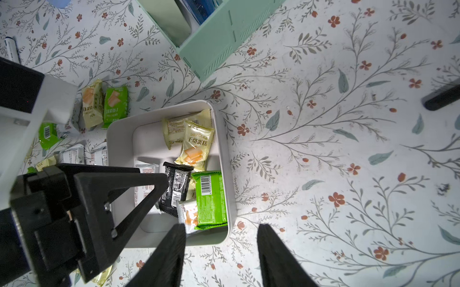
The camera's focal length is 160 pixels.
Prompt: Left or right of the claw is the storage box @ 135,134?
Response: left

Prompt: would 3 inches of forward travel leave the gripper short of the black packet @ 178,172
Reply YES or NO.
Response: YES

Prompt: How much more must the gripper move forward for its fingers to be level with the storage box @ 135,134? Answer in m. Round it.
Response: 0.23 metres

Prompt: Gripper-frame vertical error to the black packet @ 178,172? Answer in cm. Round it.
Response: down by 8 centimetres

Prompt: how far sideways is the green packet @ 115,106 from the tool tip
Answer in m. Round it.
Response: left by 0.21 metres

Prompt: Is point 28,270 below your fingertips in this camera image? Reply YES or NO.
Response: YES

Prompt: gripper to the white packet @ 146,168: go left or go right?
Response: left

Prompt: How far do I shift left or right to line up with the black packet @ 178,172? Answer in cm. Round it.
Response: left by 8 centimetres

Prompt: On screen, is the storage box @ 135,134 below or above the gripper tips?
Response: above

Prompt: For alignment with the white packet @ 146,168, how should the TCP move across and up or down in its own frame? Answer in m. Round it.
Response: left by 0.14 metres / down by 0.09 metres

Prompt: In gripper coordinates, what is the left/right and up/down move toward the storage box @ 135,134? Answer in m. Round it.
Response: left by 0.18 metres / down by 0.04 metres

